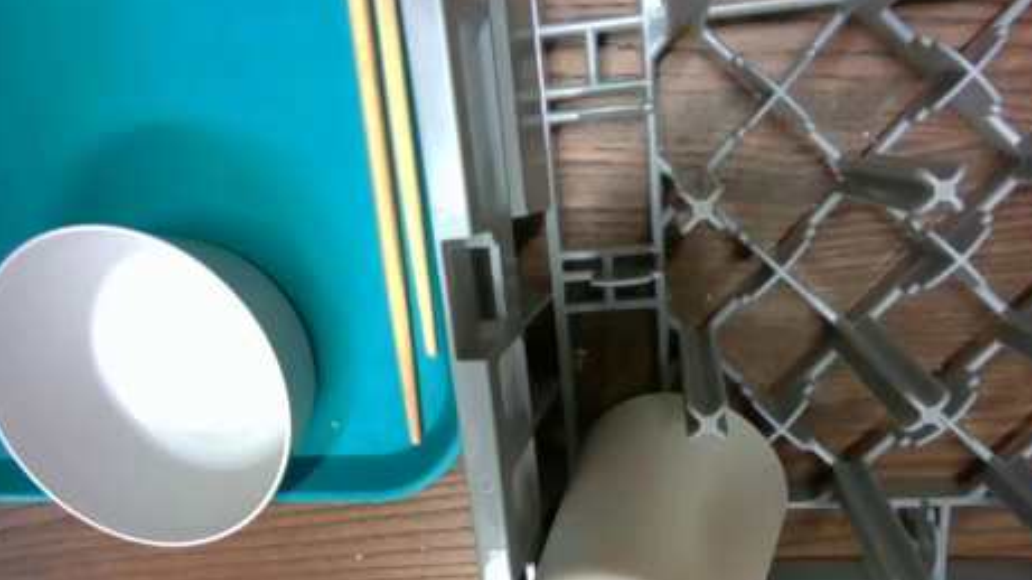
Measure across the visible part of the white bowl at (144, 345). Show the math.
Real size ≈ 11.3 cm
Edge pixels: (110, 531), (168, 241)
Apparent size = √((168 - 110)² + (531 - 241)²) = 296 px
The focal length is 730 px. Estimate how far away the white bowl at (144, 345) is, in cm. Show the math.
Depth = focal length · real size / apparent size = 730 · 11.3 / 296 = 27.9 cm
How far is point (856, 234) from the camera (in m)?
0.249
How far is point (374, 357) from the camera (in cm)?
28.7
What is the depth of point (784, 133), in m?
0.241
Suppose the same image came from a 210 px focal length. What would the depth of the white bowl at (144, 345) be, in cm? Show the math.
Depth = focal length · real size / apparent size = 210 · 11.3 / 296 = 8.0 cm
